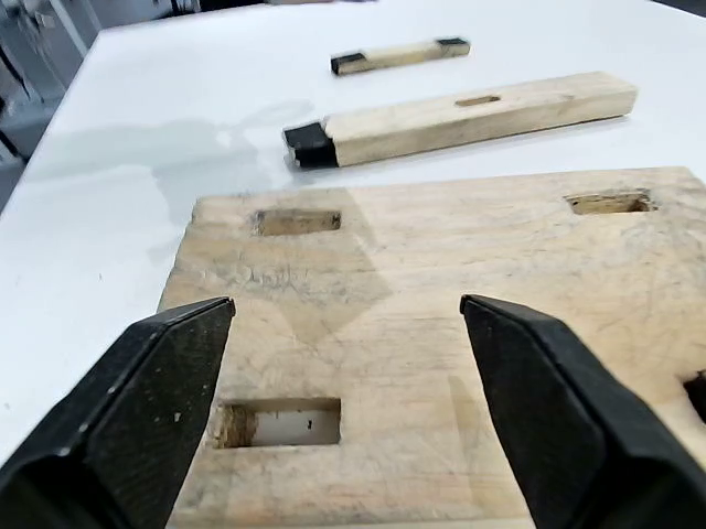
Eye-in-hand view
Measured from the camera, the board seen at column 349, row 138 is 21 centimeters away.
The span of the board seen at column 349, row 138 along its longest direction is 23 centimeters.
